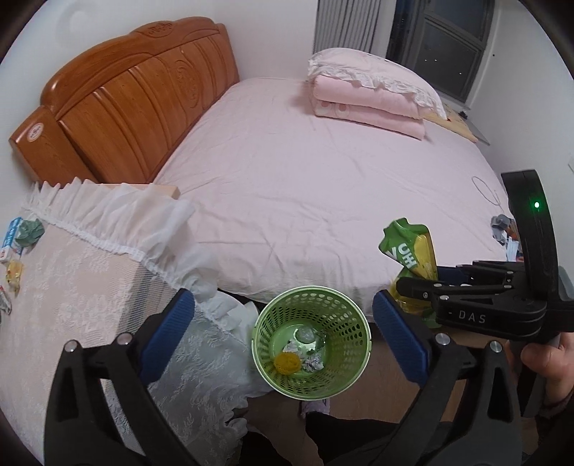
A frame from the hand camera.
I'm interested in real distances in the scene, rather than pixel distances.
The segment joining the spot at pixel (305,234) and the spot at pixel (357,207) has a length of 20.7 cm.
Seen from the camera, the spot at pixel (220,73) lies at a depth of 103.9 cm.
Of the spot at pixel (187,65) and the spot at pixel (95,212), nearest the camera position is the spot at pixel (95,212).
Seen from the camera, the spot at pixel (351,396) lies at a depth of 76.4 cm.
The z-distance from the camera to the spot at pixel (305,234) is 61.3 cm.
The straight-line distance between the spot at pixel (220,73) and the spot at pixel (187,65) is 35.8 cm.
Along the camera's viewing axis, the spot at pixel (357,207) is 67.8 cm out.
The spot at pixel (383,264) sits 56.4 cm from the camera.
